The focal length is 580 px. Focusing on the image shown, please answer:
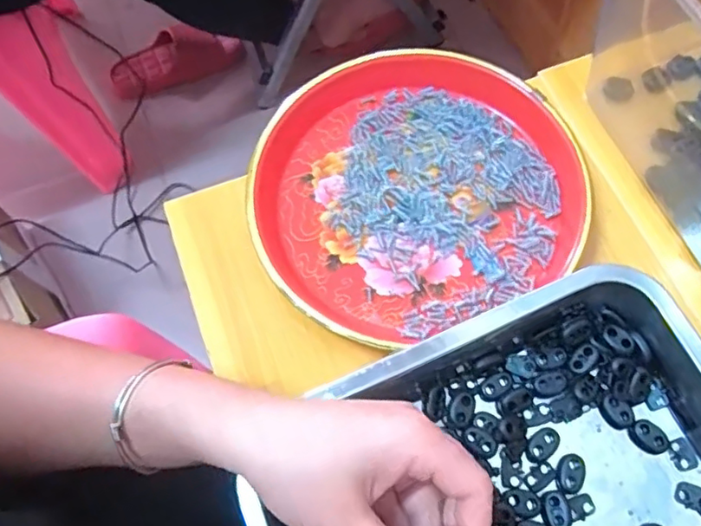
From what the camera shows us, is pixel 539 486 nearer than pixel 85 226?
Yes

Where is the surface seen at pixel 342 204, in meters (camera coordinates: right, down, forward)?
(-0.005, -0.041, 0.407)

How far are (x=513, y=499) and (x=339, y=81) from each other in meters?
0.305

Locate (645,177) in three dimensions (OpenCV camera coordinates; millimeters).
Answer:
(217, -63, 411)

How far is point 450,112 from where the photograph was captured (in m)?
0.429

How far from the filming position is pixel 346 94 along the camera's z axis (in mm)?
437

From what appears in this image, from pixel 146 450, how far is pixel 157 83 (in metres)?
1.028

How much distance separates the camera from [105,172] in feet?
3.594

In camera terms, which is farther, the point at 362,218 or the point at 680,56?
the point at 680,56

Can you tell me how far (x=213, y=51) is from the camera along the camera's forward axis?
1.140 m

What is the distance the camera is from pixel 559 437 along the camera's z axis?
33.7cm

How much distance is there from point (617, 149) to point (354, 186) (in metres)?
0.202

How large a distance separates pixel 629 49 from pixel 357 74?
0.741ft

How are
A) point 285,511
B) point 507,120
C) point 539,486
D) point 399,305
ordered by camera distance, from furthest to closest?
point 507,120 > point 399,305 > point 539,486 > point 285,511

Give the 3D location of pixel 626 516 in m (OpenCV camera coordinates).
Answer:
(0.159, 0.146, 0.321)

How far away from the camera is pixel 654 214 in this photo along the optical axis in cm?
39.8

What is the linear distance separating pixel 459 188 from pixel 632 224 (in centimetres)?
12.6

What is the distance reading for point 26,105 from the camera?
0.929 meters

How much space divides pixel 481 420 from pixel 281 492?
0.472 ft

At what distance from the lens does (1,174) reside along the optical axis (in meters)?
1.374

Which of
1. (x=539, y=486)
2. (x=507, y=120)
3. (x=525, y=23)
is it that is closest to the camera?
(x=539, y=486)

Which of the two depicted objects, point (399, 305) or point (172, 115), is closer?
point (399, 305)

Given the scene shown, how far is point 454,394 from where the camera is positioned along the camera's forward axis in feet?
1.131
